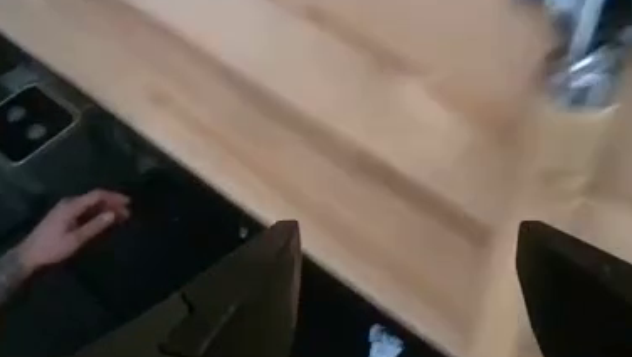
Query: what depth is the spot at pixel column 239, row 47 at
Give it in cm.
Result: 19.4
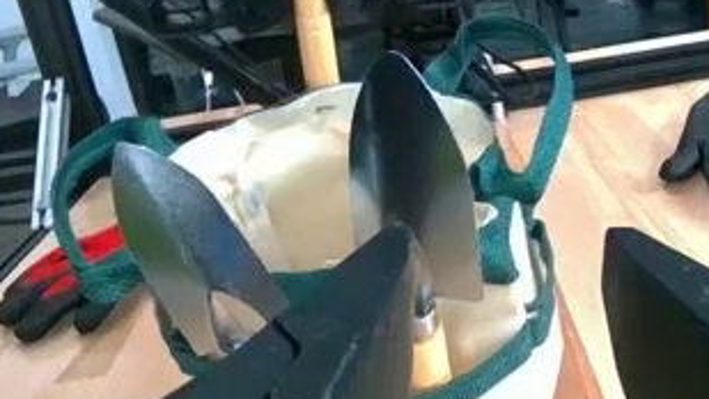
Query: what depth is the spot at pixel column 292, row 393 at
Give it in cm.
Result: 6.4
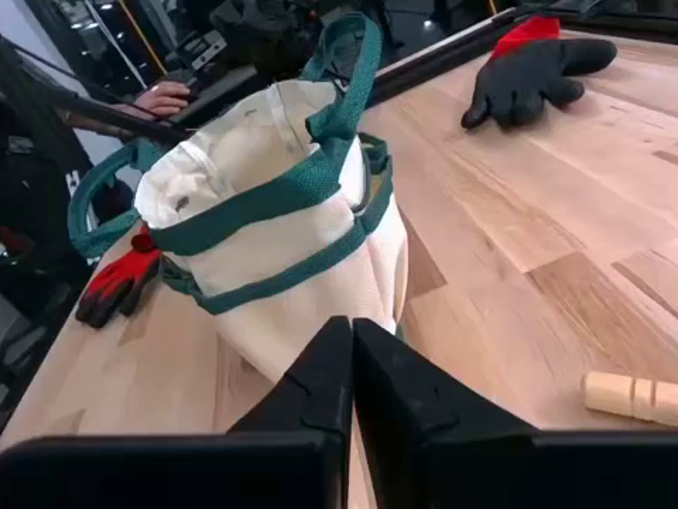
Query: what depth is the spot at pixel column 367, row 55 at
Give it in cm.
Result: 22.0
